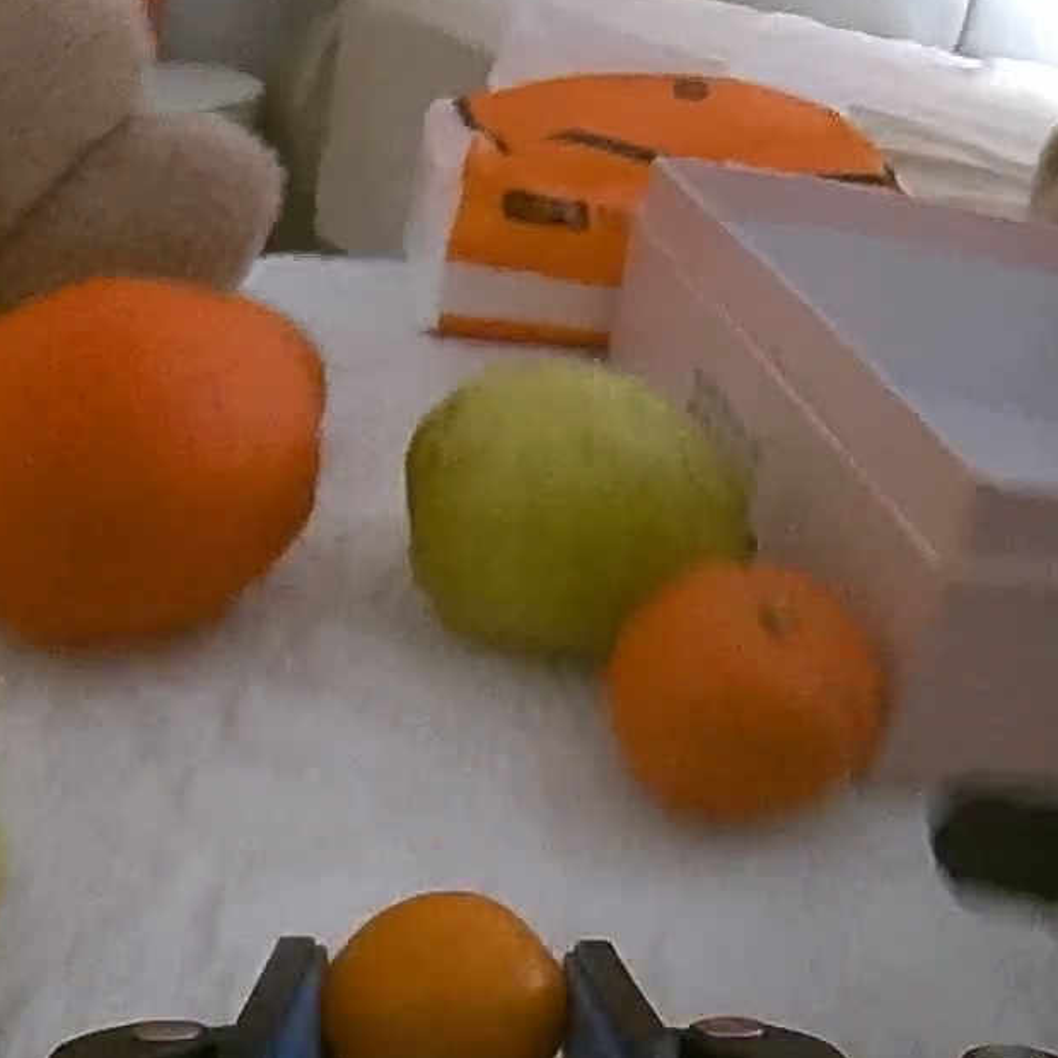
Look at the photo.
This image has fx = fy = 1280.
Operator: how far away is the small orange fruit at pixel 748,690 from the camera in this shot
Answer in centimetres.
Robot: 20.2
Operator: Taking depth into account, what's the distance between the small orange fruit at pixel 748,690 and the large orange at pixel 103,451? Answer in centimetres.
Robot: 11.4
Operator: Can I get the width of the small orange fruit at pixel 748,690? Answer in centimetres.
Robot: 4.7
